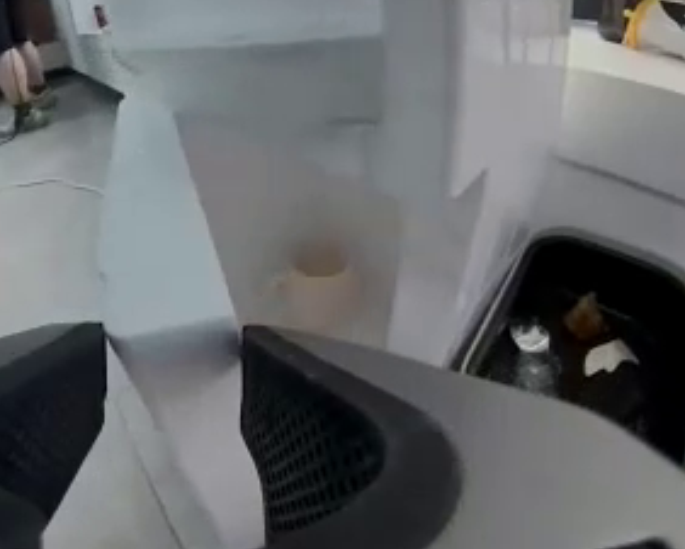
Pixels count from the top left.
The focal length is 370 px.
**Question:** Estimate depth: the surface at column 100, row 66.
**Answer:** 1.398 metres

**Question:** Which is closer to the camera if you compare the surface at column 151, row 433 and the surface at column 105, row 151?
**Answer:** The surface at column 151, row 433

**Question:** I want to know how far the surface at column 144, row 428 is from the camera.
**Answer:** 0.442 metres

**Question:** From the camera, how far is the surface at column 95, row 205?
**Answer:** 0.821 metres

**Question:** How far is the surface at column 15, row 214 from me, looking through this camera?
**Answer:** 0.754 metres

